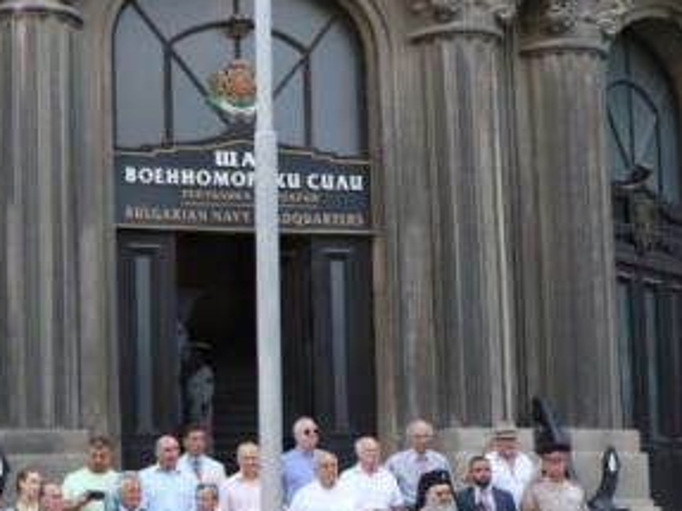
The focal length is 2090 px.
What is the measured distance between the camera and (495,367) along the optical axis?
21.5 metres

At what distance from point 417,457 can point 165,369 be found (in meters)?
4.04

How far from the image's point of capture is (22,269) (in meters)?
19.9

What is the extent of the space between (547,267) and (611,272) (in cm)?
73

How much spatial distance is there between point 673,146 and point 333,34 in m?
5.74

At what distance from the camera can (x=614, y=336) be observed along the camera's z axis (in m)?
22.6

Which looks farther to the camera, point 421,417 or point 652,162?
point 652,162

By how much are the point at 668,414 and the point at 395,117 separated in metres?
5.77

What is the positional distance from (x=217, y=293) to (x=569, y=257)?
483cm

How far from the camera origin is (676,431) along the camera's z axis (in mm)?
25615

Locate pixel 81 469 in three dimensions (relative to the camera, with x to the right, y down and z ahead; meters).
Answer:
(-2.33, 1.93, 18.67)

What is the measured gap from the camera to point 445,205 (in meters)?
21.9

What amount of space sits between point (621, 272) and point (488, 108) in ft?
11.5

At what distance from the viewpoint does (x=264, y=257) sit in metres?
16.0

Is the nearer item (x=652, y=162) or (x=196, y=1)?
(x=196, y=1)

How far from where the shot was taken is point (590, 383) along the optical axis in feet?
72.9

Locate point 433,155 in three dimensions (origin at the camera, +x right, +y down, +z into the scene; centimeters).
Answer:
(97, -104, 2211)

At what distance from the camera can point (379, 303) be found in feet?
72.7

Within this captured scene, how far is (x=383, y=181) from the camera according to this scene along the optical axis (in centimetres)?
2225

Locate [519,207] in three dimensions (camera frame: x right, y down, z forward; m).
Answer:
(1.91, -0.51, 22.72)
